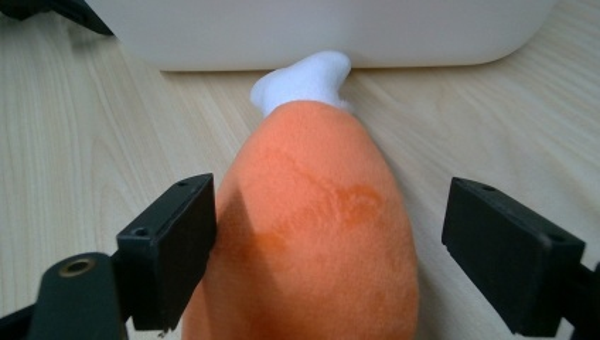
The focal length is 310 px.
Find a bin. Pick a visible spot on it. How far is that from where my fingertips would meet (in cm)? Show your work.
Where the fingertips would meet: at (323, 187), depth ≈ 11.2 cm
Bin: at (319, 29), depth ≈ 15.4 cm
Ahead = object depth − fingertip depth = 15.4 − 11.2 = 4.2 cm
Right of the fingertips ≈ 0.1 cm
Down from the fingertips ≈ -7.7 cm
Distance = √(ahead² + right² + down²) = √(4.2² + 0.1² + (-7.7)²) = 8.8 cm
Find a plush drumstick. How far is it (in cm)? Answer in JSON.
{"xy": [319, 228], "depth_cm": 8.5}
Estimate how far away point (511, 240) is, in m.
0.070
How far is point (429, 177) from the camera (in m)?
0.141
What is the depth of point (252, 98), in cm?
17.2
